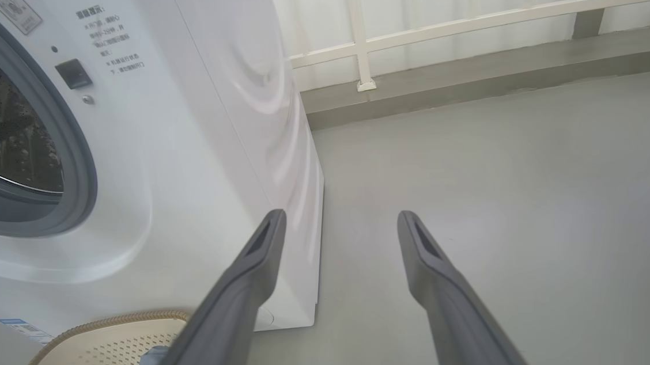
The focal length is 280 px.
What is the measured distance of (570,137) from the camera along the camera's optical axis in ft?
2.411

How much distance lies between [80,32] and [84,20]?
0.010m

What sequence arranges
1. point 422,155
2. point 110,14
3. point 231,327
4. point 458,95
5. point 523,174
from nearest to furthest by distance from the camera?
point 231,327 < point 110,14 < point 523,174 < point 422,155 < point 458,95

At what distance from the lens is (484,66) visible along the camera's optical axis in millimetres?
1061

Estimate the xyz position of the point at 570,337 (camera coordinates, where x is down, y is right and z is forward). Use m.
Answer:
(0.231, 0.365, 0.386)

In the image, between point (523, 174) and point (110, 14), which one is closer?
point (110, 14)

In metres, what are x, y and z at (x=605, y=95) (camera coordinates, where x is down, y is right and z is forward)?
(-0.275, 0.884, 0.846)

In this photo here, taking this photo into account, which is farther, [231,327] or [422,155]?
[422,155]

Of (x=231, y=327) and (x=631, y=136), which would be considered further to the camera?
(x=631, y=136)

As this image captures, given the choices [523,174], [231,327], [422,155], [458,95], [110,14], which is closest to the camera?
[231,327]

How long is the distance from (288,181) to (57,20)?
32.1cm

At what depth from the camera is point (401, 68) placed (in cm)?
122.2

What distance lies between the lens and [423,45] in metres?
1.166

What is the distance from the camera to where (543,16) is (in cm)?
97.5

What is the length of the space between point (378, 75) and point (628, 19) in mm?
997

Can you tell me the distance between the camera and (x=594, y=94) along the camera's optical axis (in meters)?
0.867

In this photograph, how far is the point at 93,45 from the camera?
0.213m

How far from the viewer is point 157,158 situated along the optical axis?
0.270 metres

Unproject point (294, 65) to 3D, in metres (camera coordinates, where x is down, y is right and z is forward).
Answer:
(-0.459, -0.122, 1.133)

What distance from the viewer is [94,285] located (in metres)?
0.405

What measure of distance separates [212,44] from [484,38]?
3.999 ft

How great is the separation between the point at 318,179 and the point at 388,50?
0.744 m

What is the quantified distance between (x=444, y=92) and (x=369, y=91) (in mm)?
280
